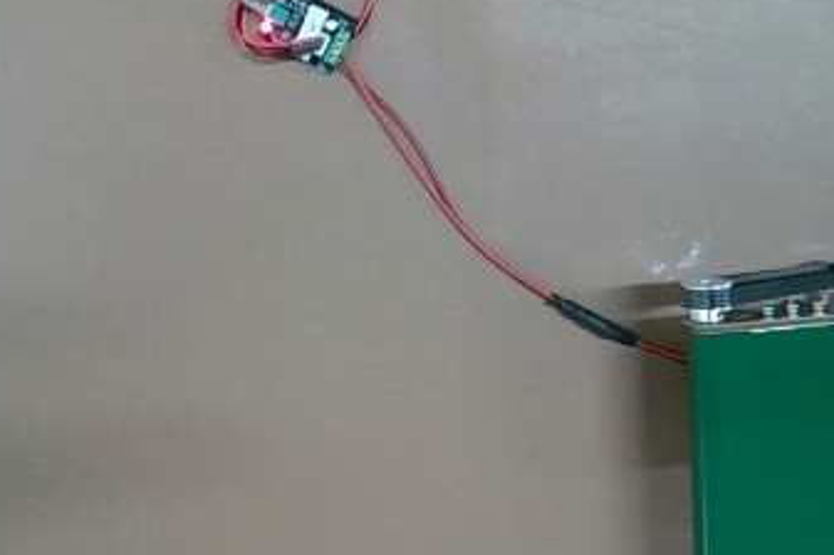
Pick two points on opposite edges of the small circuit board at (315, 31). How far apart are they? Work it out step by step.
Physical size ~ 4.9 cm
Opposite edges: (269, 7), (345, 48)
Size in the image = sqrt((345 - 269)**2 + (48 - 7)**2) = 86 px
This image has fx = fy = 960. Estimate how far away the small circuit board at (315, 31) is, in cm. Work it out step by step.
Depth = focal length * physical size / size in the image = 960 * 4.9 / 86 = 54.7 cm
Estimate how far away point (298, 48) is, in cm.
55.3
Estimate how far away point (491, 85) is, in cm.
56.8
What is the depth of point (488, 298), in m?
0.586
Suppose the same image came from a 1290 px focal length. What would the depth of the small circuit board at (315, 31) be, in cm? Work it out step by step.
Depth = focal length * physical size / size in the image = 1290 * 4.9 / 86 = 73.5 cm
